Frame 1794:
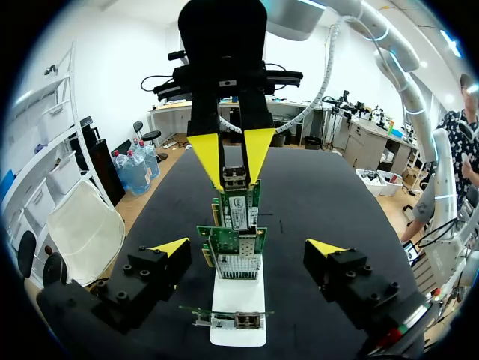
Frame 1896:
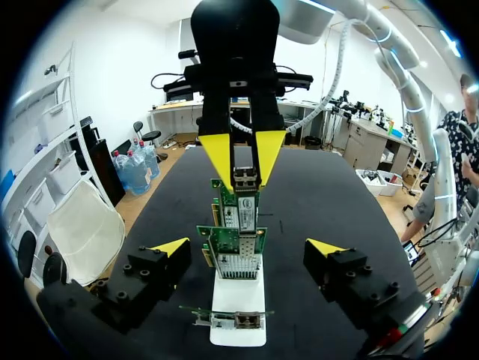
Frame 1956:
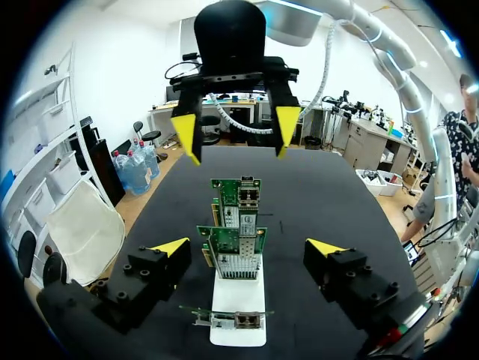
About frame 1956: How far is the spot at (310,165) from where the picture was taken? 53.8 centimetres.
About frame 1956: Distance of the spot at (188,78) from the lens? 13.4 centimetres.
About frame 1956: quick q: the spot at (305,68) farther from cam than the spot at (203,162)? Yes.
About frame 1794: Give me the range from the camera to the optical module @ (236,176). 11.0 centimetres.
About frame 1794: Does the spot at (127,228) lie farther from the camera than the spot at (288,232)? Yes.
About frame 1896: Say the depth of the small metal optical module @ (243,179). 11.5 centimetres.
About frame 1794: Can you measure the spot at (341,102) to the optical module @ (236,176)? 217.8 centimetres.
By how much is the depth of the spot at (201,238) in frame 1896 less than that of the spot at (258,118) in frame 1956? 203.8 centimetres.
